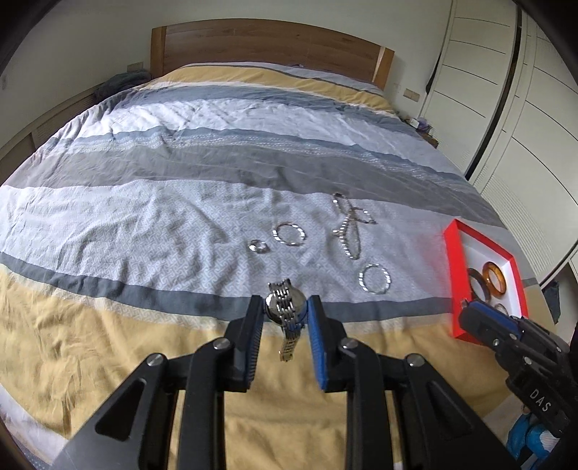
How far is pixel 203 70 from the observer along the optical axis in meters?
0.94

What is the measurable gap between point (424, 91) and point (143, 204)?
226.6cm

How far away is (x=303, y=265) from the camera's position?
24.6cm

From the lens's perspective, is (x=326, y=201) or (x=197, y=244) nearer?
(x=197, y=244)

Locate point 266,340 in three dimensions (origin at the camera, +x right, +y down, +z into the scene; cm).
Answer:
(-1.7, 8.5, 18.1)

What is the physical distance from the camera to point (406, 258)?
0.905 ft

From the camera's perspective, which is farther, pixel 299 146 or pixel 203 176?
pixel 299 146

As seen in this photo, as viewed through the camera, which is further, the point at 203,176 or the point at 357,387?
the point at 203,176

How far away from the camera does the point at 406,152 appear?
0.61m

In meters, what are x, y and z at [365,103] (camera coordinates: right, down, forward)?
(0.470, -0.832, 1.072)

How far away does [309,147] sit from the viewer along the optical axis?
0.47 m

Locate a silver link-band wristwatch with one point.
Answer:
(284, 307)

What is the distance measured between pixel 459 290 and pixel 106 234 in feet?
1.56

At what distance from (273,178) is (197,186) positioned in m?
0.12

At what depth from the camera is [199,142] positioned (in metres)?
0.41

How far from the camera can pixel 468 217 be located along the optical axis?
39.5cm

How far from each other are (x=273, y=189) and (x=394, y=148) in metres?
0.51

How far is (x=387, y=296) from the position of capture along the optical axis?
0.773ft
